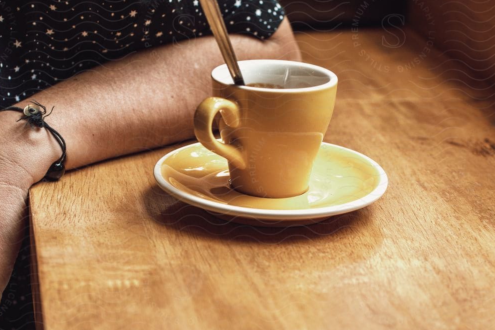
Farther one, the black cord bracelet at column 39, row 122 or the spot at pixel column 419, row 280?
The black cord bracelet at column 39, row 122
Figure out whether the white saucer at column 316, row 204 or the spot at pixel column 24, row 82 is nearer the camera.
The white saucer at column 316, row 204
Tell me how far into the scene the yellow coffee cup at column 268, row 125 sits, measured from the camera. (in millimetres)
622 millimetres
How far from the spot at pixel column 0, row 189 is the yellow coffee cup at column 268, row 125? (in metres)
0.180 metres
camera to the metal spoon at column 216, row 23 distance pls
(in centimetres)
63.1 centimetres
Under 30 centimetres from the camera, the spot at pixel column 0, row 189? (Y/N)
N
